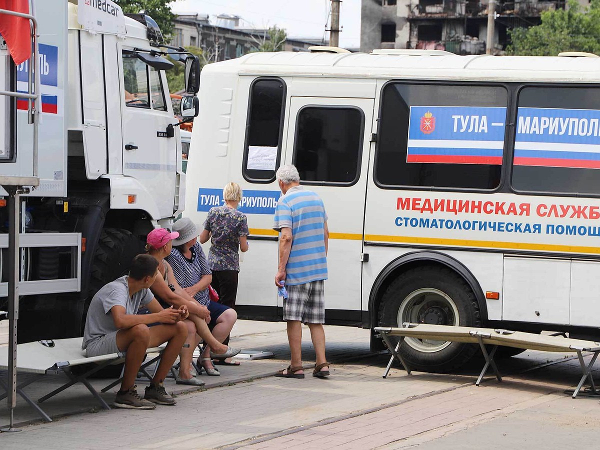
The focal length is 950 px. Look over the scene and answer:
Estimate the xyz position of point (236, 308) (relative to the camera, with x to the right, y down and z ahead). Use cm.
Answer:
(-66, 87, 990)

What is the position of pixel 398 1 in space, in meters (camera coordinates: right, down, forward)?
(7.40, -16.73, 71.44)

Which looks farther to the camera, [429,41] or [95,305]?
[429,41]

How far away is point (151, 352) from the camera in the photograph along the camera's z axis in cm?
734

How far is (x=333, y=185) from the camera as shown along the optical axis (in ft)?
31.4

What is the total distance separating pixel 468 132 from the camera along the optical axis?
363 inches

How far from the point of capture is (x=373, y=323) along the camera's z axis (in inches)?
370

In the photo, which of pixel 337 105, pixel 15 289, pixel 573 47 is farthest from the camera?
pixel 573 47

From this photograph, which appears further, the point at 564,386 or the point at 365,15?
the point at 365,15

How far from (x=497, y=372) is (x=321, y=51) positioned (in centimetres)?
397

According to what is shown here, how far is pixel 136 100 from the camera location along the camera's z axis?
8.81 metres

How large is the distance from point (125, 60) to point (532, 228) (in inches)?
160

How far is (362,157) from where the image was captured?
9523 mm

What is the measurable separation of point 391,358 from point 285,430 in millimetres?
2812

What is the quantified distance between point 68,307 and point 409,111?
12.6 feet

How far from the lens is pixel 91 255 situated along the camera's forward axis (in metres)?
7.88

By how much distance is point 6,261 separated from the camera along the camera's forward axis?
274 inches

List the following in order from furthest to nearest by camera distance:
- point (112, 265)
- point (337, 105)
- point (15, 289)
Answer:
point (337, 105) → point (112, 265) → point (15, 289)

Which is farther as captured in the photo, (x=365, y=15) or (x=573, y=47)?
(x=365, y=15)

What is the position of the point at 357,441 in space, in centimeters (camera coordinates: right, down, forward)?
(38, 143, 627)

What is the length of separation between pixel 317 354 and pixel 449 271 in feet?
5.09

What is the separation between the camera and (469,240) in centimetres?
908

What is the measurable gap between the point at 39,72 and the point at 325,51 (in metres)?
3.99
